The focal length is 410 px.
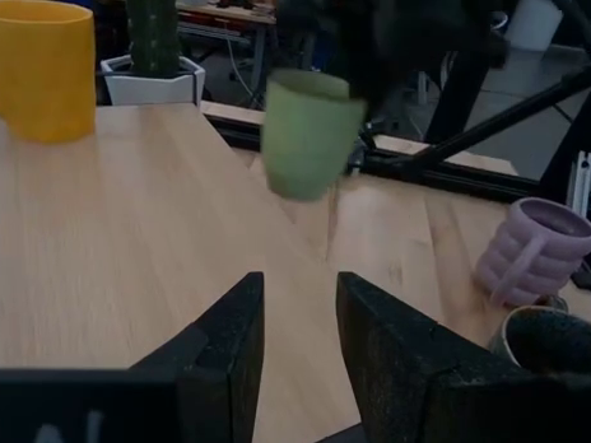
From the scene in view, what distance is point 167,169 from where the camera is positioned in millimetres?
327

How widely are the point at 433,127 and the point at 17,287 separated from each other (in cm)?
181.0

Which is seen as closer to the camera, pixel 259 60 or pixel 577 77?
pixel 577 77

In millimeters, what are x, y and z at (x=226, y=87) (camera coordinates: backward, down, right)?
(-3359, -1103, -574)

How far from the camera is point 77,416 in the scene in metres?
0.034

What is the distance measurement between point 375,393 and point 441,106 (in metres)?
1.831

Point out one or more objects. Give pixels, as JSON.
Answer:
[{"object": "light green mug", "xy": [311, 133]}]

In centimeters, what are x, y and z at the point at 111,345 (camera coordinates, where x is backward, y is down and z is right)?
(-18.4, 5.7, -8.5)

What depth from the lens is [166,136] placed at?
1.240 feet

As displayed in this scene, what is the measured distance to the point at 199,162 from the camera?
0.347m

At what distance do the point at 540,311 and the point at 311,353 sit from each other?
0.211m

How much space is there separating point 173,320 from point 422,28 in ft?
0.755

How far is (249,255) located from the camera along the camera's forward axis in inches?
10.14

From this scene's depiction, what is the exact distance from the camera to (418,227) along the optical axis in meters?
0.591

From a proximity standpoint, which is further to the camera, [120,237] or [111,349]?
[120,237]

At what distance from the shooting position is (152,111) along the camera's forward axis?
0.420 metres

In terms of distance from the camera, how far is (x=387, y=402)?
0.249 feet

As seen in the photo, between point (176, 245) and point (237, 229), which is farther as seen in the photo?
point (237, 229)
